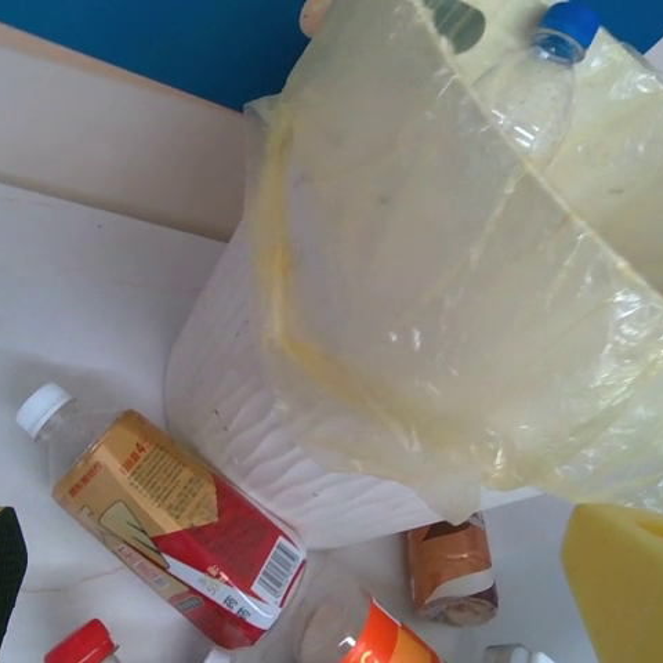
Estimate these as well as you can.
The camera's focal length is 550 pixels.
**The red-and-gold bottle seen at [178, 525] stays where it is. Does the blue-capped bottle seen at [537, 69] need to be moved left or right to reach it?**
left

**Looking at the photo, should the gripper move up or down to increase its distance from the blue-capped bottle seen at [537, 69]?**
down

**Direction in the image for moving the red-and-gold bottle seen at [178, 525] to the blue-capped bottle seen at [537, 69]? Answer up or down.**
up

